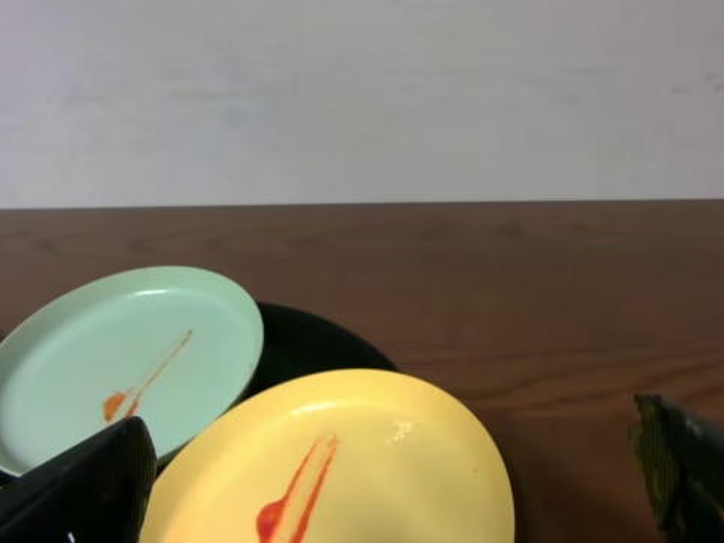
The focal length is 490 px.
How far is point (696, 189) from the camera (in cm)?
60.0
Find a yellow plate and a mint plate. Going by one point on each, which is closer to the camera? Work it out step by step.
Yellow plate: pixel (353, 462), depth: about 26.7 cm
Mint plate: pixel (113, 370), depth: about 33.8 cm
Comparison: 26.7 < 33.8
Closer to the camera: yellow plate
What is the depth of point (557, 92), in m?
0.55
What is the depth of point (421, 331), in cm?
39.0
